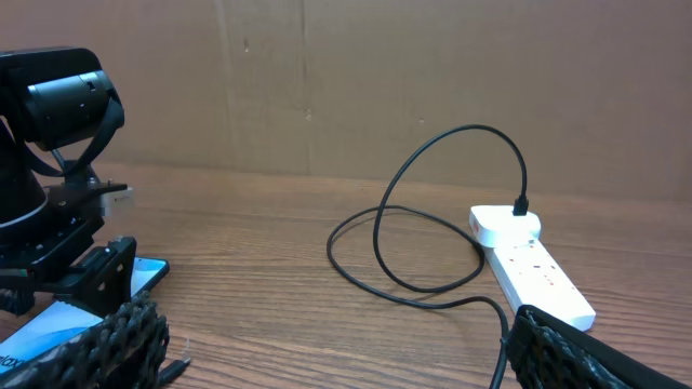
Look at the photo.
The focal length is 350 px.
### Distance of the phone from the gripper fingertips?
about 35.7 centimetres

